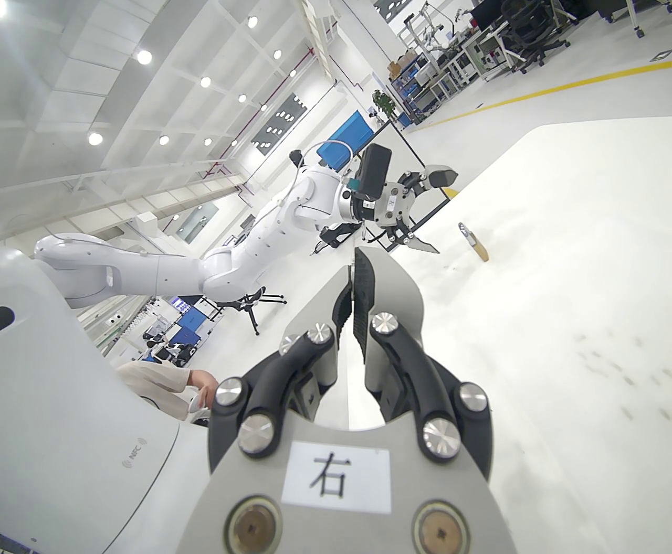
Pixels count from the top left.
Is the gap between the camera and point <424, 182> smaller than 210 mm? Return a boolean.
False
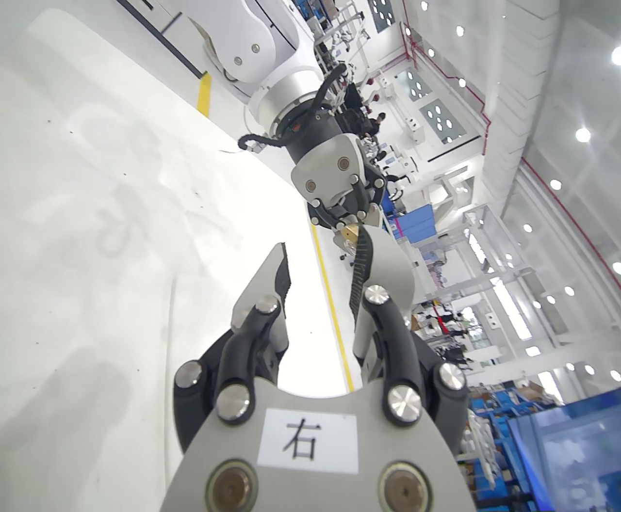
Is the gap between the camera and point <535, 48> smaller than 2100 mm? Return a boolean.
False
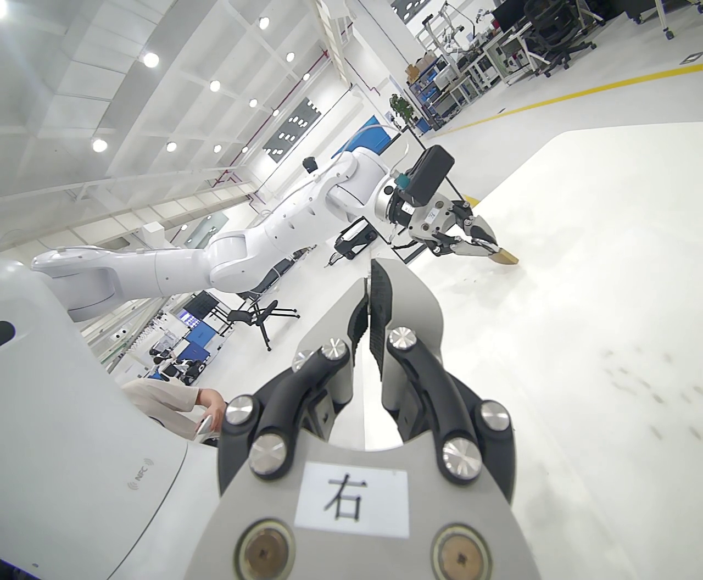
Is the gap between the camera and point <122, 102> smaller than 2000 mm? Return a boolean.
False
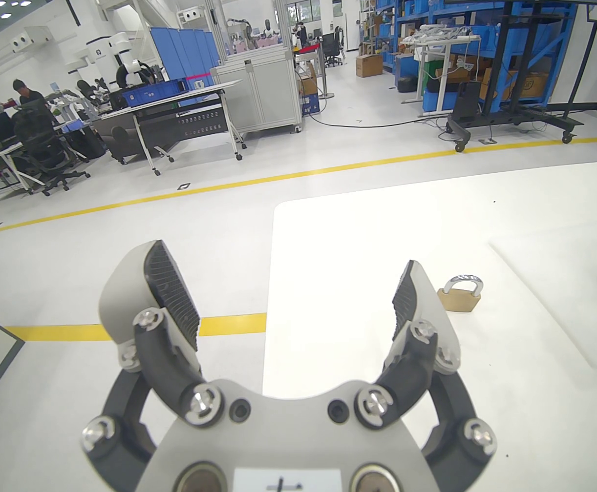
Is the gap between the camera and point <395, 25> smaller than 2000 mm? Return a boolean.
False
